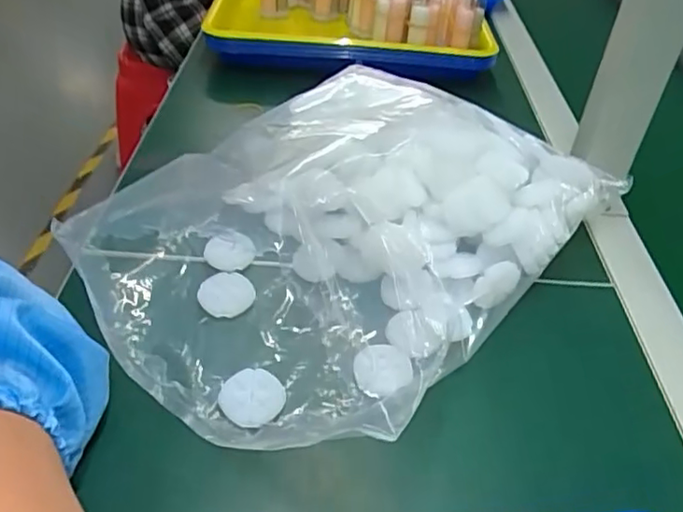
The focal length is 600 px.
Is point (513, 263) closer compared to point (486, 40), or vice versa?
point (513, 263)

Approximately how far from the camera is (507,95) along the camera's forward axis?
0.658m

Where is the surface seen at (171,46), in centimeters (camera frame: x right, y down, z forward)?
(-31.3, -38.6, 111.4)

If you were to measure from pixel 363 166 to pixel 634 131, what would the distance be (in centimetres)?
21.3

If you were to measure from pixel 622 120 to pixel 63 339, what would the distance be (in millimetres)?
411

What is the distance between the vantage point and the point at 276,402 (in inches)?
13.60

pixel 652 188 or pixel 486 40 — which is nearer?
pixel 652 188

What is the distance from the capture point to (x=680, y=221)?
1.673ft

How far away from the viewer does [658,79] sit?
423mm

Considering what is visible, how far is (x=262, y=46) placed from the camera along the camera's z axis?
0.678 meters

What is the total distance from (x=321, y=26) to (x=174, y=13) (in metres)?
0.392

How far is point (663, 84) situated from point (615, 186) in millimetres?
83

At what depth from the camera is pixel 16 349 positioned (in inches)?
11.09

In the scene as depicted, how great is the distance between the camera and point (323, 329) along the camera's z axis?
0.395 m

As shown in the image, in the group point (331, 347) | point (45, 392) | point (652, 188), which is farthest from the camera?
point (652, 188)

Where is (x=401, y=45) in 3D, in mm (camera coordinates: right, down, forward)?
(64, -224, 642)

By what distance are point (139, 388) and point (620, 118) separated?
0.389 metres

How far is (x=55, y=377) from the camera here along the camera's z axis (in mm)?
288

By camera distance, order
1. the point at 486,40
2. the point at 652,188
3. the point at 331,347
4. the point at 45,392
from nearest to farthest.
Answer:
1. the point at 45,392
2. the point at 331,347
3. the point at 652,188
4. the point at 486,40

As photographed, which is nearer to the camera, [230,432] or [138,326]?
[230,432]

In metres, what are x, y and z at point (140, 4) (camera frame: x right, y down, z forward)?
(-0.371, -0.465, 1.116)

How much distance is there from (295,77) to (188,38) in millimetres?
444

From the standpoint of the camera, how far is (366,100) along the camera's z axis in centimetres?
45.8
